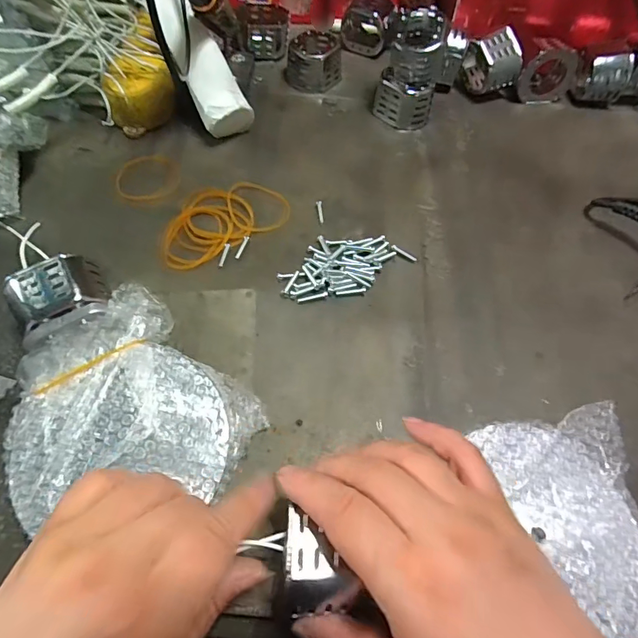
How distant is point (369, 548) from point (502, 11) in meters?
0.529

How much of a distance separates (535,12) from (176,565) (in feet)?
1.995

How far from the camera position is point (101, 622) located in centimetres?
14.6

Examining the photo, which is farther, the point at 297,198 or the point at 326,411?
the point at 297,198

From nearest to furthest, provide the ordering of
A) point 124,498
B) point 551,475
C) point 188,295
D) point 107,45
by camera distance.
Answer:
1. point 124,498
2. point 551,475
3. point 188,295
4. point 107,45

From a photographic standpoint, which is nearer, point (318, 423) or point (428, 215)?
point (318, 423)

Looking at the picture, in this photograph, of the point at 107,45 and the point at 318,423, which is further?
the point at 107,45

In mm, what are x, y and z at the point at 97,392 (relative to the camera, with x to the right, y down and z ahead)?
(-129, 43, 253)

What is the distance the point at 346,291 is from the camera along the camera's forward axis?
0.324 metres

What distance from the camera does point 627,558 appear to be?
0.224 metres

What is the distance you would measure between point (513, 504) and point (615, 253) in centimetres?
24.4

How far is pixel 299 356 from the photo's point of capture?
0.980 ft

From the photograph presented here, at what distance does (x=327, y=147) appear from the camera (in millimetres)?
409

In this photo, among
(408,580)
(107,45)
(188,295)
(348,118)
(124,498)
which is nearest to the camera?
(408,580)

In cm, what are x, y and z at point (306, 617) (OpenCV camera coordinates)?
(-0.6, 13.7, 19.9)

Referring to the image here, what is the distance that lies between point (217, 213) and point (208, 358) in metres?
0.136

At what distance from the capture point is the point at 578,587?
0.212m

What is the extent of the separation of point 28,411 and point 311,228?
23.2 cm

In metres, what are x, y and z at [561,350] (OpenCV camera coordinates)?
(0.173, 0.023, 0.310)

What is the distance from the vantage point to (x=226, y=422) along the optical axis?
0.832 feet

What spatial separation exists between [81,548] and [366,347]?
0.644 feet

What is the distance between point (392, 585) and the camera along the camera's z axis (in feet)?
0.526

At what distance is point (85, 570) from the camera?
15.6 centimetres
